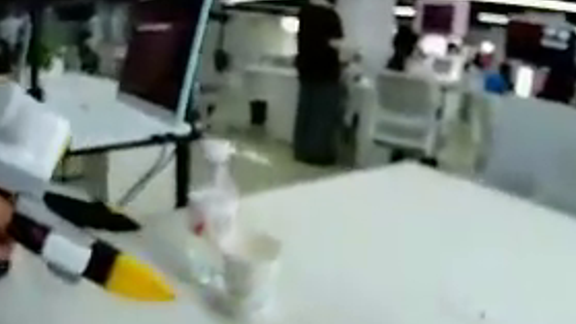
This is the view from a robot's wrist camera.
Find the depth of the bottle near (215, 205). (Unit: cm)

The bottle near (215, 205) sits about 50.9 centimeters away.

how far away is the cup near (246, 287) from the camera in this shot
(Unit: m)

I'd estimate 0.453 meters.

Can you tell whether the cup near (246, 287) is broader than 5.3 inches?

No.

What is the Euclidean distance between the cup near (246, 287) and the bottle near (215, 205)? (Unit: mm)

Best guess: 108 millimeters.

